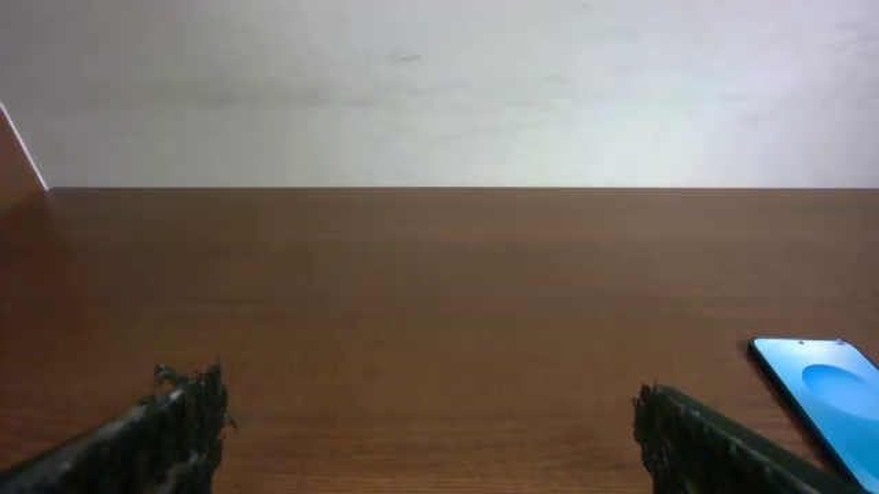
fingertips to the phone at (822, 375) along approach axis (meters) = 0.172
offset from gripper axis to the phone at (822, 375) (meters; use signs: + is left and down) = (-0.272, 0.148)
